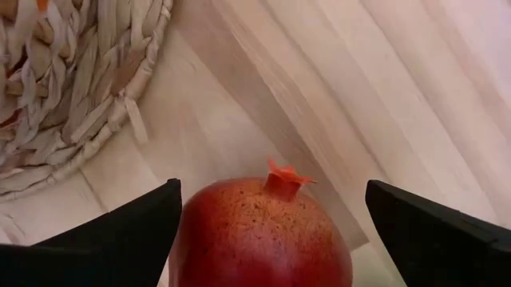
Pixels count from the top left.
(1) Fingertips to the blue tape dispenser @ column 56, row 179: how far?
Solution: There isn't a blue tape dispenser in this view.
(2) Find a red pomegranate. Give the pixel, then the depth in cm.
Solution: column 263, row 234, 8.8 cm
